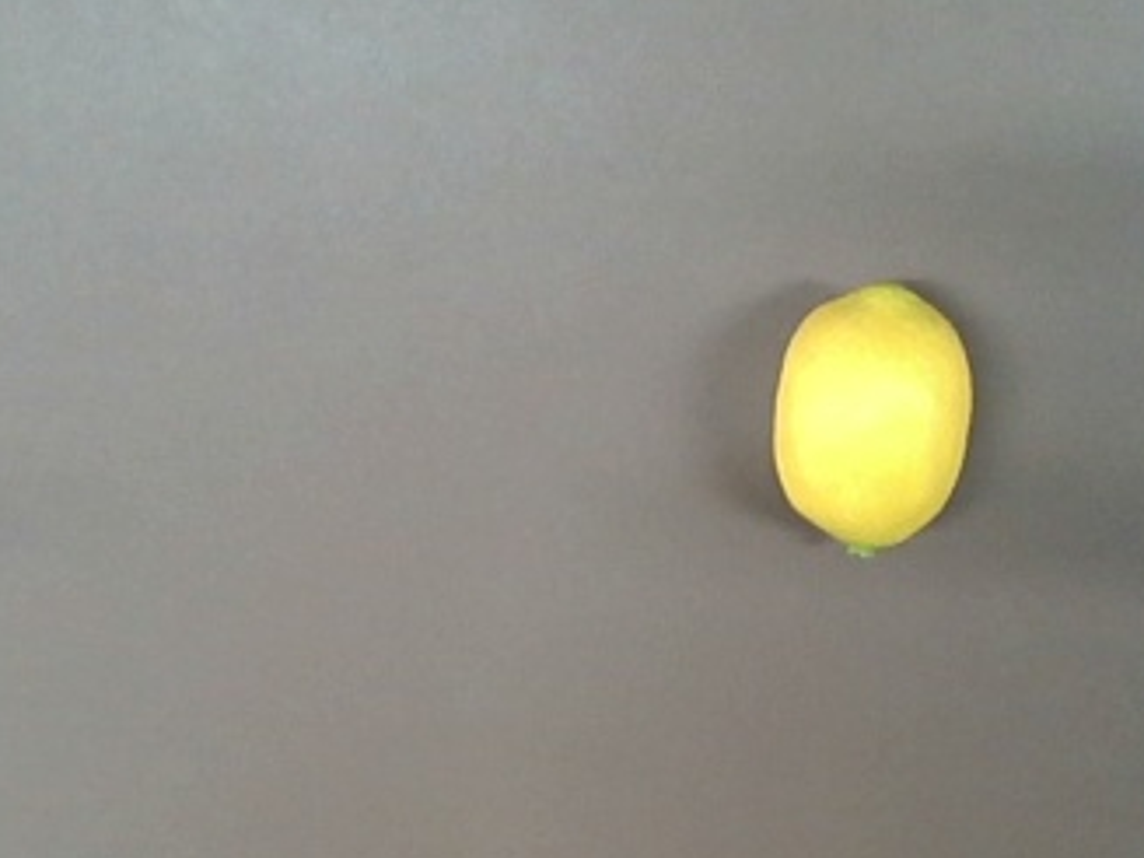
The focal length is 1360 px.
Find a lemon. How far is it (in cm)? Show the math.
Location: (879, 390)
Edges: (872, 285), (872, 551)
Span in the image = 551 - 285 = 266 px
Actual span ~ 8.6 cm
Distance = focal length * actual span / span in the image = 1360 * 8.6 / 266 = 44.0 cm
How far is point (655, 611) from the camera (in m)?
0.514
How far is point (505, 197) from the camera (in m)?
0.466
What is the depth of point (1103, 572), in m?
0.488
